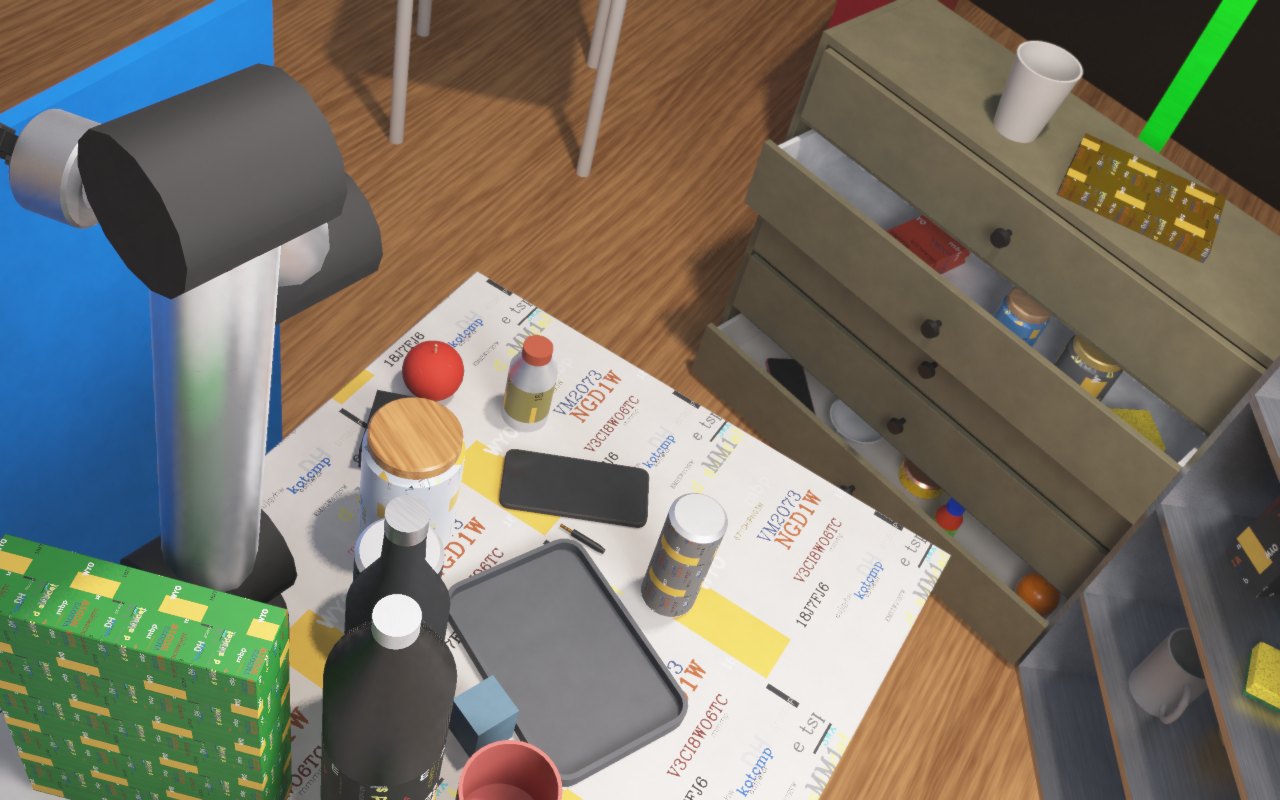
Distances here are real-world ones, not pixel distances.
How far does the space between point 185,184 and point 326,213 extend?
88 mm

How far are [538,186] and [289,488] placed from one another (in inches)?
56.46

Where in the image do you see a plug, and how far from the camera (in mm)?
(584, 539), 1216 mm

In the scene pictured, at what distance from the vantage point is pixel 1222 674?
1.504 m

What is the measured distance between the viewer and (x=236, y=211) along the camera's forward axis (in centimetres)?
62.1

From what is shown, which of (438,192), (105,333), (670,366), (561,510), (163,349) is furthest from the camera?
(438,192)

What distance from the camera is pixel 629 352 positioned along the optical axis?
2.286 metres

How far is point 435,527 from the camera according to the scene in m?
1.134

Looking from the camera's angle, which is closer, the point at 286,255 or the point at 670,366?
the point at 286,255

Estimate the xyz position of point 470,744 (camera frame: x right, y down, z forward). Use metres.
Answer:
(-0.140, 0.285, 1.045)

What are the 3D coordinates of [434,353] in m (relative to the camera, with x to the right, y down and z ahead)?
(-0.205, -0.046, 1.263)

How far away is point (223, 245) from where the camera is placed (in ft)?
2.048

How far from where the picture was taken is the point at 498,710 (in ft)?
3.407

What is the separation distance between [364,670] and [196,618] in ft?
0.358

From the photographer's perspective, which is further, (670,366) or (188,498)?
(670,366)

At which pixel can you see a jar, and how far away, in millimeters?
(412, 461), 1066 millimeters

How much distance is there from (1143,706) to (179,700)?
4.446 feet

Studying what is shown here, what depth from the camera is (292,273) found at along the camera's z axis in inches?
31.24

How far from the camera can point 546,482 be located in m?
1.250
